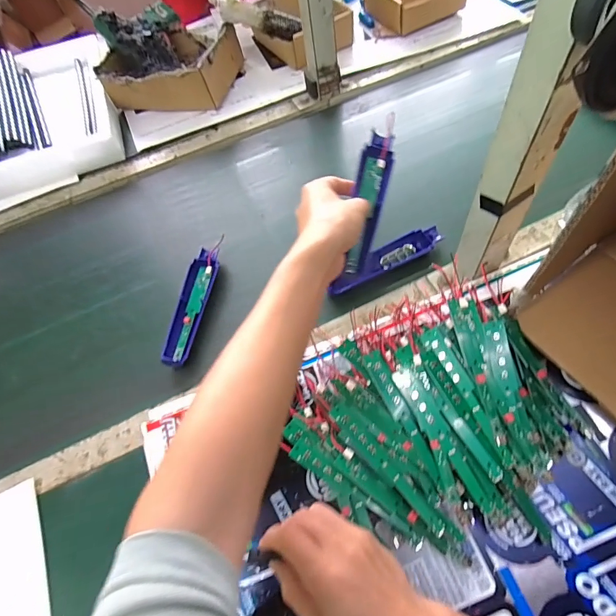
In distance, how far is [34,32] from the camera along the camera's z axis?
1.807 metres

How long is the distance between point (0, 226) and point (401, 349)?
66.8cm

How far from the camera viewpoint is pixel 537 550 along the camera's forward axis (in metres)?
0.302

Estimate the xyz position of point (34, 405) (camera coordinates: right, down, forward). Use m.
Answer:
(-0.349, 0.127, 0.506)

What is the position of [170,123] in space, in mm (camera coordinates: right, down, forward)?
(-242, -327, 710)

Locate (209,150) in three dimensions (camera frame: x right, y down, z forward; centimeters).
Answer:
(-16.6, -26.9, 67.9)

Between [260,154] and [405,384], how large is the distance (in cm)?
48.2

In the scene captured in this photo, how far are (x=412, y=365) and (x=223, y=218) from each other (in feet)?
1.248

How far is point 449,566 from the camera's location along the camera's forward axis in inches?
12.21

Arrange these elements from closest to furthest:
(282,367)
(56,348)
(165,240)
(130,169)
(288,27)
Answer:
(282,367) < (56,348) < (165,240) < (130,169) < (288,27)

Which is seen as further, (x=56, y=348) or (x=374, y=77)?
(x=374, y=77)

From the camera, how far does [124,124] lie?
2.431 ft

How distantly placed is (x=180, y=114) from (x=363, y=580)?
75.7 cm

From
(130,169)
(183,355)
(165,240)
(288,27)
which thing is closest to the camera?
(183,355)

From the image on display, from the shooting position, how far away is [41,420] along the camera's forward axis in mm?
501

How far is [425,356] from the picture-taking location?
353mm

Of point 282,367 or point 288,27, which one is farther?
point 288,27

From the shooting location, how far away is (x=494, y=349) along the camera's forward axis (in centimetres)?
35.1

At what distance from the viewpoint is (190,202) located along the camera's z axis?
2.016 ft

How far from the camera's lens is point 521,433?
12.70 inches

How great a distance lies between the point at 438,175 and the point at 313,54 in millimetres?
289

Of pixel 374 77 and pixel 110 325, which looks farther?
pixel 374 77

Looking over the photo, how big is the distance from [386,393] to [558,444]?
0.168 m
